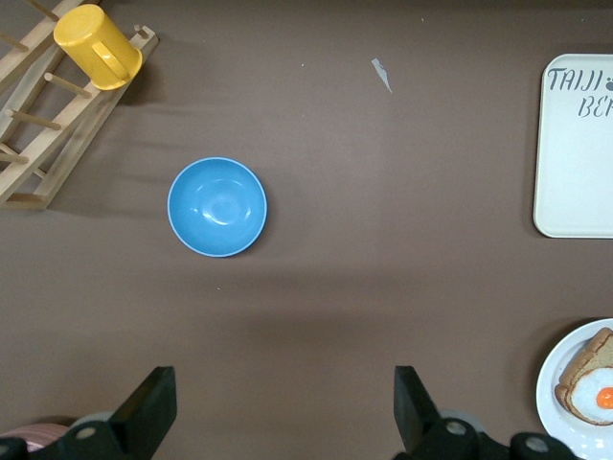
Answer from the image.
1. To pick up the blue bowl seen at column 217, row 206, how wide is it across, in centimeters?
13 cm
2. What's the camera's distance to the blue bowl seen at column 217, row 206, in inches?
21 in
